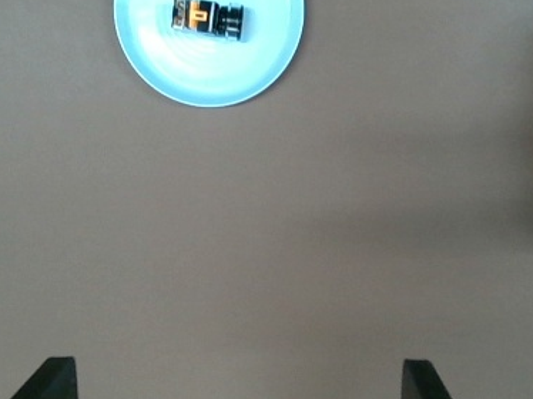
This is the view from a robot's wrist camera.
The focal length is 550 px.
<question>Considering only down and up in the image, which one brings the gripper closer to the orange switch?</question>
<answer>Up.</answer>
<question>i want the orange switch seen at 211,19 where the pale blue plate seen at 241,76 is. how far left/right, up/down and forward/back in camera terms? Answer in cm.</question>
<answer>Right 2.6 cm, down 4.6 cm and forward 4.0 cm.</answer>
